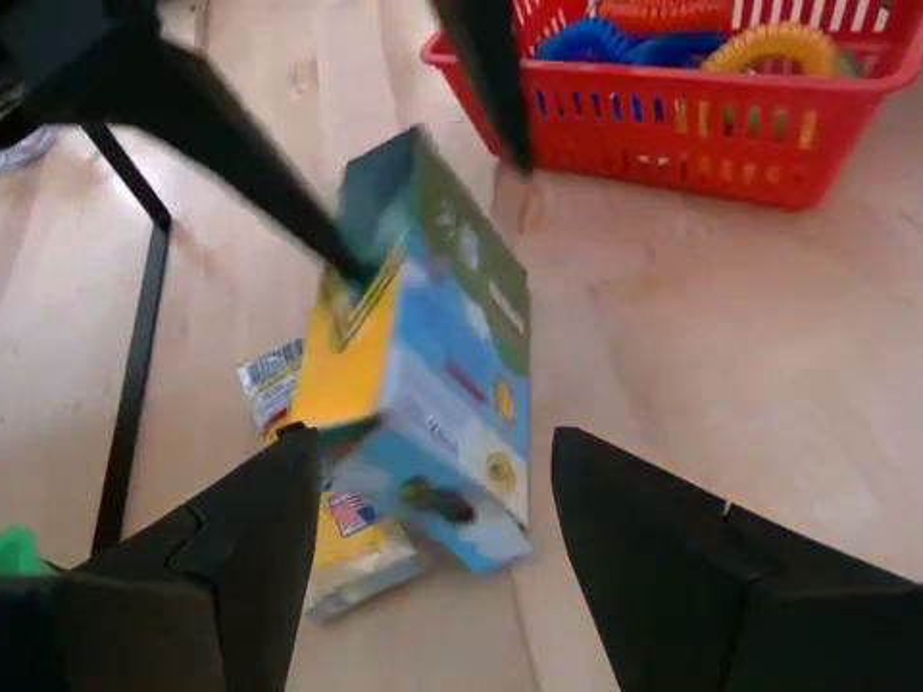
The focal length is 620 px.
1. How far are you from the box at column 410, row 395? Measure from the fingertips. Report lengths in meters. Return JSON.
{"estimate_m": 0.030}
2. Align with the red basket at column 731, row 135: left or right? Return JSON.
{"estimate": "right"}
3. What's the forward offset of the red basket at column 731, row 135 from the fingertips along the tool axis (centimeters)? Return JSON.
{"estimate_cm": 10.9}
